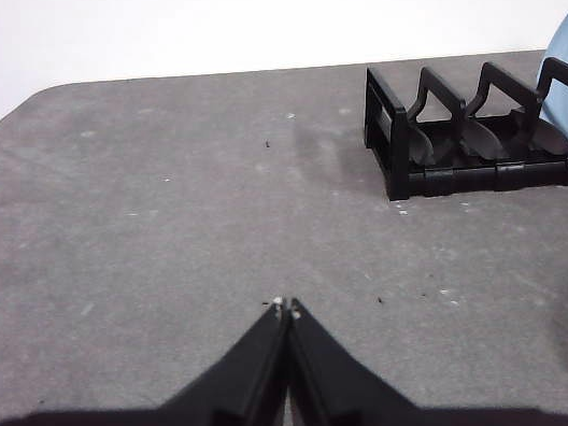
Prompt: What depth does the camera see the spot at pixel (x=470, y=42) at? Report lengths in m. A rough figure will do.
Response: 0.73 m, roughly.

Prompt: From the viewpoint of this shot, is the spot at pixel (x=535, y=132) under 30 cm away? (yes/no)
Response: no

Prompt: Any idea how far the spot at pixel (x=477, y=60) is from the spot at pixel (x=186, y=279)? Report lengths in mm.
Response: My estimate is 573 mm.

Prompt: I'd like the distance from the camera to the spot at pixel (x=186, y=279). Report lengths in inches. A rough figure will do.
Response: 13 in.

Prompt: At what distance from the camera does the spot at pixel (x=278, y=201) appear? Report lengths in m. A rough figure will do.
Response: Looks like 0.41 m.

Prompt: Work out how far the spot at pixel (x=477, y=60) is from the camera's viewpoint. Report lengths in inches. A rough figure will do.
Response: That's 28 in.

